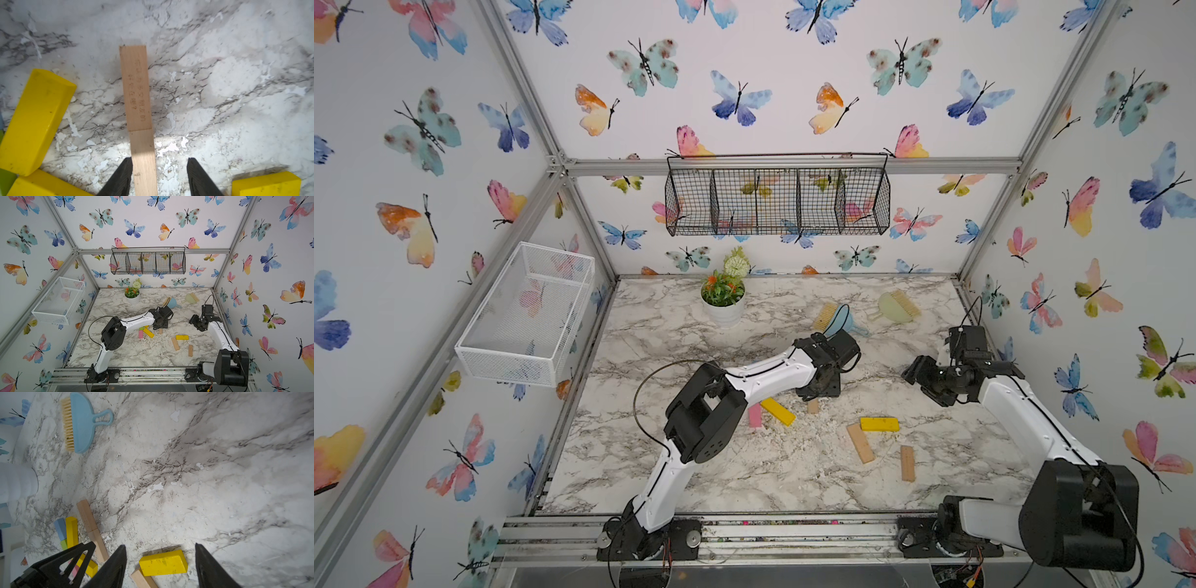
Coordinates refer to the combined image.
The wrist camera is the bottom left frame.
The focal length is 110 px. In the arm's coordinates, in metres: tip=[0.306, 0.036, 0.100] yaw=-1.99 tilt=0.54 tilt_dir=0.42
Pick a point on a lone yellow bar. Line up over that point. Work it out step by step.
Lone yellow bar: at (163, 562)
Spot straight below the gripper: (182, 515)
Error right in the picture ≈ -0.028 m
Error up in the picture ≈ -0.080 m
Picture right, in the arm's axes = (cos(yaw), sin(yaw)) = (cos(-1.99), sin(-1.99)) = (-0.407, -0.913)
Picture up, in the arm's axes = (-sin(yaw), cos(yaw)) = (0.913, -0.407)
Move = error right × picture right + error up × picture up = -0.028 × (-0.407, -0.913) + (-0.080) × (0.913, -0.407) = (-0.062, 0.058) m
Goal = tip + move = (0.306, 0.036) + (-0.062, 0.058) = (0.244, 0.094) m
Length of the move = √((-0.062)² + 0.058²) = 0.085 m
Lined up to begin with (within 0.02 m)? 0.085 ≥ 0.02, so no
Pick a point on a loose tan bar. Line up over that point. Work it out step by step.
Loose tan bar: at (142, 578)
Spot straight below the gripper: (182, 515)
Error right in the picture ≈ -0.073 m
Error up in the picture ≈ -0.130 m
Picture right, in the arm's axes = (cos(yaw), sin(yaw)) = (cos(-1.99), sin(-1.99)) = (-0.407, -0.913)
Picture up, in the arm's axes = (-sin(yaw), cos(yaw)) = (0.913, -0.407)
Move = error right × picture right + error up × picture up = -0.073 × (-0.407, -0.913) + (-0.130) × (0.913, -0.407) = (-0.089, 0.120) m
Goal = tip + move = (0.306, 0.036) + (-0.089, 0.120) = (0.217, 0.156) m
Length of the move = √((-0.089)² + 0.120²) = 0.149 m
Lined up to begin with (within 0.02 m)? 0.149 ≥ 0.02, so no
